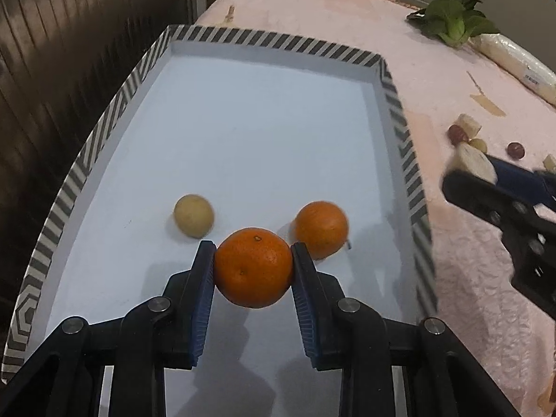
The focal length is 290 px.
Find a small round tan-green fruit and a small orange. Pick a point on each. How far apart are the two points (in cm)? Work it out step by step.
Small round tan-green fruit: pixel (193, 212), depth ≈ 16.4 cm
Small orange: pixel (253, 260), depth ≈ 10.5 cm
Offset across the image ≈ 3.6 cm
Depth offset = 16.4 - 10.5 = 5.9 cm
Straight-line distance = √(offset across the image² + depth offset²) = √(3.6² + 5.9²) = 6.9 cm
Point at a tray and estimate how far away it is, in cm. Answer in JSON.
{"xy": [259, 122], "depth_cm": 23.5}
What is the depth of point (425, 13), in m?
0.360
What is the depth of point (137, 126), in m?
0.225
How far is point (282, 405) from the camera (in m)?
0.123
